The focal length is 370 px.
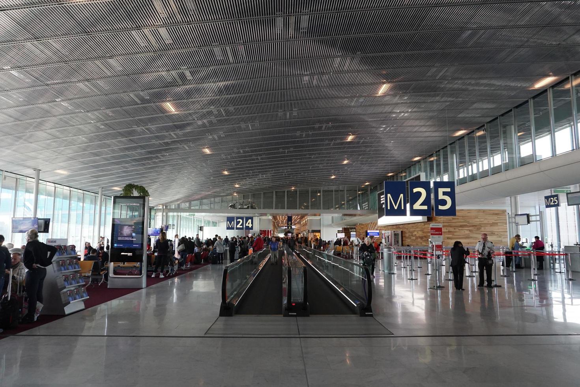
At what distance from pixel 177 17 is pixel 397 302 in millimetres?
8784

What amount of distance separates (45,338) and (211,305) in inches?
137

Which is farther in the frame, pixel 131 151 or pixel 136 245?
pixel 131 151

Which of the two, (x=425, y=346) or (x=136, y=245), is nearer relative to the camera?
(x=425, y=346)

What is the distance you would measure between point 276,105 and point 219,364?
1253 centimetres

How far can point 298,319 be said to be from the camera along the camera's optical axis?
712 centimetres

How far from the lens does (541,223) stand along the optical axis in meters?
21.3

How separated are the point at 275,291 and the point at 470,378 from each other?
7754mm

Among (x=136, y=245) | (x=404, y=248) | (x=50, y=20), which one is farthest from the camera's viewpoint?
(x=404, y=248)

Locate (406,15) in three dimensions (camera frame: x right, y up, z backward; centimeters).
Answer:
(294, 447, -933)

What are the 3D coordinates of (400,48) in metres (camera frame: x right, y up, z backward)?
(3.28, 4.28, -10.98)

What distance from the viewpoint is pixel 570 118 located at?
45.5 ft

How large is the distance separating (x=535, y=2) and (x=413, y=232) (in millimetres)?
21894

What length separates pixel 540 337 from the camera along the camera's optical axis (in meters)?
5.71

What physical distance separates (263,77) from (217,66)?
67.0 inches

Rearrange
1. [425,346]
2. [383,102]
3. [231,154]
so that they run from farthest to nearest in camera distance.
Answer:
[231,154] > [383,102] > [425,346]

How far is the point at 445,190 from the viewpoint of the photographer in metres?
11.0

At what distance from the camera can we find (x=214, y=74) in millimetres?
12523

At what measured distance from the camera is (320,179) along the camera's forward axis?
109ft

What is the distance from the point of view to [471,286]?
1192cm

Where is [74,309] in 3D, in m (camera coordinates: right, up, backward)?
(-4.40, -2.36, -7.59)

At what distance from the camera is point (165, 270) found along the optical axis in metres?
15.5

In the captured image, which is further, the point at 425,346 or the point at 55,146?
the point at 55,146
